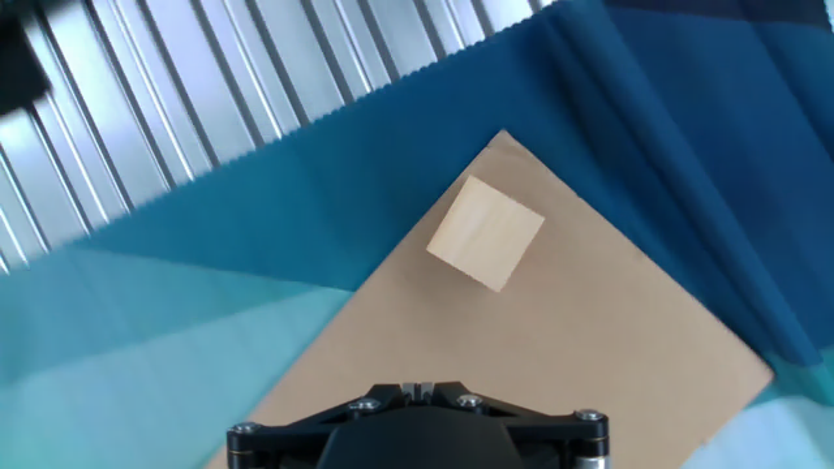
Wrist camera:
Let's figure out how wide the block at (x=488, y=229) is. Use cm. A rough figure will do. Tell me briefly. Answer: 6cm
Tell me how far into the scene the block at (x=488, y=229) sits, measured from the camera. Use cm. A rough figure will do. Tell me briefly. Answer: It's 40cm away.
